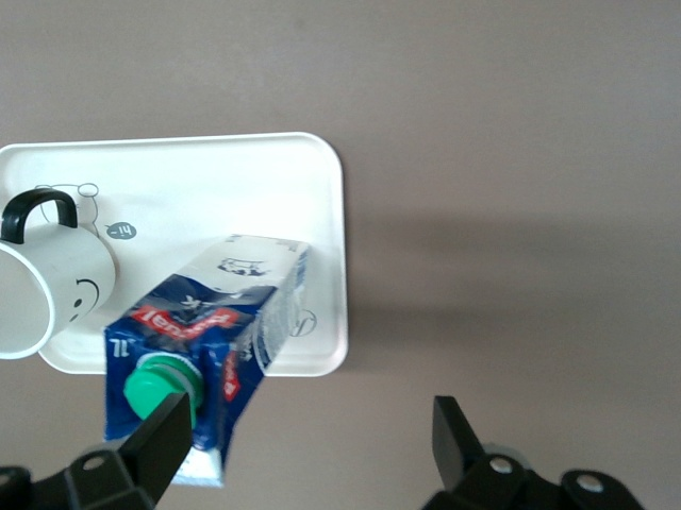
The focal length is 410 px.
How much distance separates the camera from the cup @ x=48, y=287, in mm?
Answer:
The camera is 296 mm from the cup @ x=48, y=287.
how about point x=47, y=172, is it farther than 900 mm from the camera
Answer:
nope
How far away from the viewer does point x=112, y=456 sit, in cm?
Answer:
It's about 11 cm away.
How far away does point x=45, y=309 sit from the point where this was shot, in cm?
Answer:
37 cm or so.
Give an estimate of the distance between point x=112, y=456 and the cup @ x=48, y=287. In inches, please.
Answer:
Best guess: 10 in.
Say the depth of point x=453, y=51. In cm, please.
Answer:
Maybe 31 cm.
